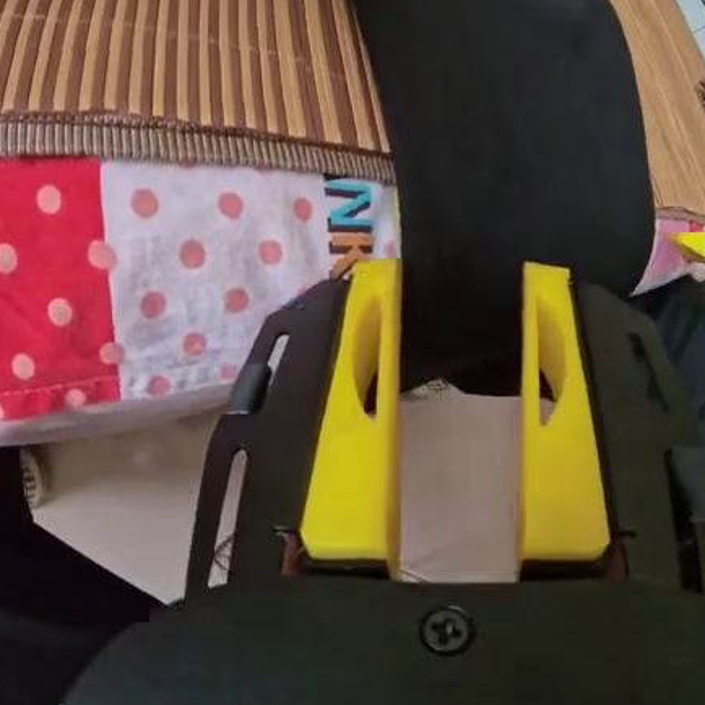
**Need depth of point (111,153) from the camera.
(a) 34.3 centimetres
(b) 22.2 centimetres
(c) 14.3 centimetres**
c

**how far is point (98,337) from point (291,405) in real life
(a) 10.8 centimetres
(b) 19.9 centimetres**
a

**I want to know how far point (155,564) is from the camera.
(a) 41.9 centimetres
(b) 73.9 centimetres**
b

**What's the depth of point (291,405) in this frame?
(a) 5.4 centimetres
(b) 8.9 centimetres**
b

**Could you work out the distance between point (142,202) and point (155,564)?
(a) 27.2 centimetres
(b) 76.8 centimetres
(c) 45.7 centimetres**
b

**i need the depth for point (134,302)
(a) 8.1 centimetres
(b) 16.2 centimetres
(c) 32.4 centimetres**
b

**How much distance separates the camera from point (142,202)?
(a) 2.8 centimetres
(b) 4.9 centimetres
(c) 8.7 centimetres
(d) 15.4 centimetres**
d

